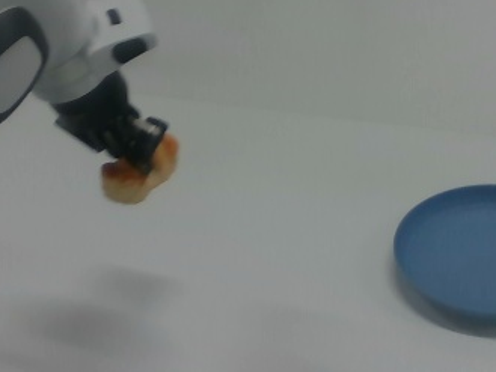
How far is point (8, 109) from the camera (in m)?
0.734
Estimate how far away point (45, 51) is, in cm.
75.5
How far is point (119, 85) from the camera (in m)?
0.872
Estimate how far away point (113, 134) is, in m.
0.908
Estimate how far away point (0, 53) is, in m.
0.707
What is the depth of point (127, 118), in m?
0.890
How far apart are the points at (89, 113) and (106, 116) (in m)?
0.018
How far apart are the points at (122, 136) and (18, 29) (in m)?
0.222
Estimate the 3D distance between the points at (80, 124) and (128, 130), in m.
0.052
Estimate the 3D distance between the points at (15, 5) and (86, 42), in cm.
9.0
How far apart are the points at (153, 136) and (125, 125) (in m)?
0.028
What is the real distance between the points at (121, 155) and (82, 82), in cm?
16.9
